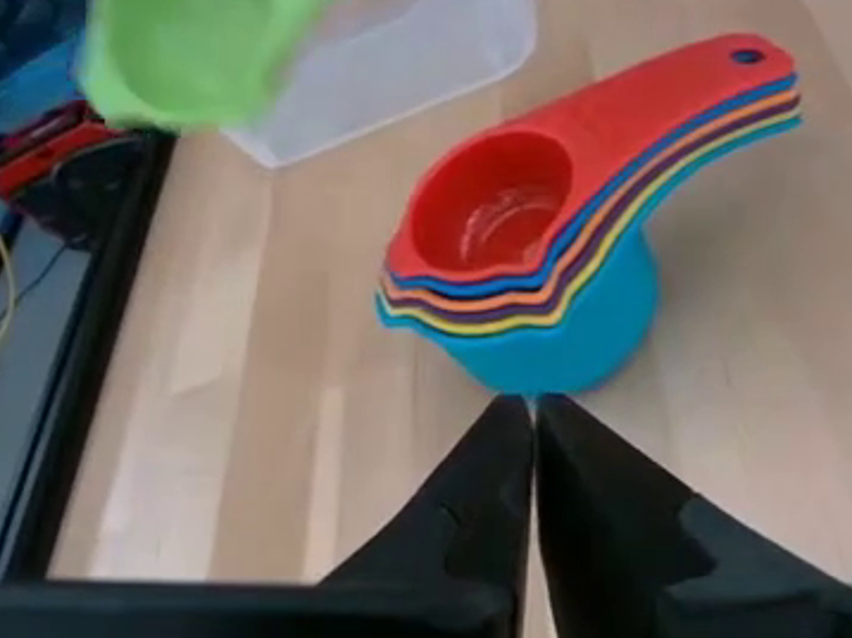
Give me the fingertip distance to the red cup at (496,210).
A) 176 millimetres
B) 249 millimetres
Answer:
A) 176 millimetres
